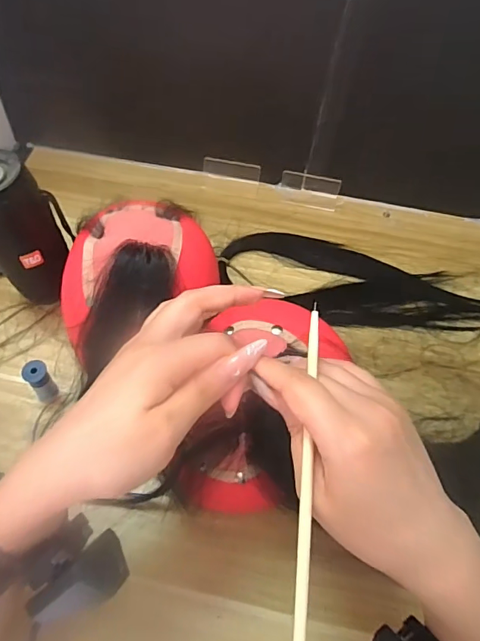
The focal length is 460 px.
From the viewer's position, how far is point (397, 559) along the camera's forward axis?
237mm

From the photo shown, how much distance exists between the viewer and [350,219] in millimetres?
626

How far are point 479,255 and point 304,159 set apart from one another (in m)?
0.266

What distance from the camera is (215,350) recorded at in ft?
0.836

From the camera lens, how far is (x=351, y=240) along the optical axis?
1.988 feet

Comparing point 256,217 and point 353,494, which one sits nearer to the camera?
point 353,494

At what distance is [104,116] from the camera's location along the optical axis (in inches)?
24.10

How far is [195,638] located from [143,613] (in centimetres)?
4.5

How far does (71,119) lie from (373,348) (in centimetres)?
50.4

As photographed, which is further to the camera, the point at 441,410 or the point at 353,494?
the point at 441,410

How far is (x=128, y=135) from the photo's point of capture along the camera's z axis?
633mm

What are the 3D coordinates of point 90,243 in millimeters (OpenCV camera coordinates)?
(-141, -74, 418)

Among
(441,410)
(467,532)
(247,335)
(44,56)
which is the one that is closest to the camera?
(467,532)

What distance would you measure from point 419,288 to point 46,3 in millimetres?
564

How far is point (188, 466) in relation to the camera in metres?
0.369

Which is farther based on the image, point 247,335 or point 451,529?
point 247,335

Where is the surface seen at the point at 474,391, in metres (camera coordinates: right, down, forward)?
(0.247, 0.072, 0.508)

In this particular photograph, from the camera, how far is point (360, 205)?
0.636 metres

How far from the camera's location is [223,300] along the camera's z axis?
284 mm

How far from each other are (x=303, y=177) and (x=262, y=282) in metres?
0.181

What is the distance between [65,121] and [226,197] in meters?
0.253

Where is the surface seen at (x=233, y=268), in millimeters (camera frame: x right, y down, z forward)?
(-9, -68, 569)

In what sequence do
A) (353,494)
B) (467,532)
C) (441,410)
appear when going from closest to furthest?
(353,494), (467,532), (441,410)
